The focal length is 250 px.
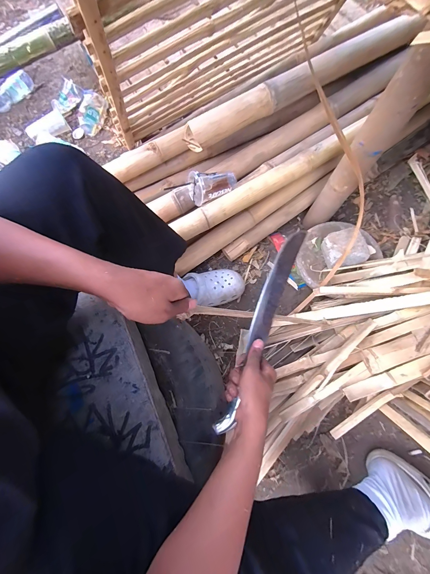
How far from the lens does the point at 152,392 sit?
474 millimetres

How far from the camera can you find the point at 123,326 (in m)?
0.512

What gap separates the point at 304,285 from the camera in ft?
2.618

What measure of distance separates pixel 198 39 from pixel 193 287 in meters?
0.575

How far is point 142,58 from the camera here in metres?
0.514

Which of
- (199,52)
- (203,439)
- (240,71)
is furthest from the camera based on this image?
(240,71)

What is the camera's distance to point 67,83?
3.387 feet

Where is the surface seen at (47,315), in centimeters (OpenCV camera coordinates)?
(-27.4, 4.7, 41.1)

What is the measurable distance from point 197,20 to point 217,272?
56.8cm

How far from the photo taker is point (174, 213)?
2.475 feet

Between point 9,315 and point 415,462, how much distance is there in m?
0.937

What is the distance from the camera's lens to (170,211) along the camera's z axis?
0.749 meters

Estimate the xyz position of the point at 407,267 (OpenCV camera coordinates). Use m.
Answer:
(0.535, -0.054, 0.699)

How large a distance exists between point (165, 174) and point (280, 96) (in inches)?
15.82

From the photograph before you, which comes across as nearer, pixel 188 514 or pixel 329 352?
pixel 188 514

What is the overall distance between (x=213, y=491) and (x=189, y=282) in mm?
502

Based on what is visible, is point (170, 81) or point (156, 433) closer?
point (156, 433)

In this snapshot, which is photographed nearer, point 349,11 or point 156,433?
point 156,433

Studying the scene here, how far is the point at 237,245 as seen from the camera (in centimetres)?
80.8

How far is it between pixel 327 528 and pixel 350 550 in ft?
0.146

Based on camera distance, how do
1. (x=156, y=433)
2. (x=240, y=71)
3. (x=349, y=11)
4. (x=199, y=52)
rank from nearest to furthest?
(x=156, y=433) < (x=199, y=52) < (x=240, y=71) < (x=349, y=11)

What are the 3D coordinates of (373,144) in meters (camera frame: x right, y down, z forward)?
(0.337, -0.303, 0.534)

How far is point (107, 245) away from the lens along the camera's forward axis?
40.2cm
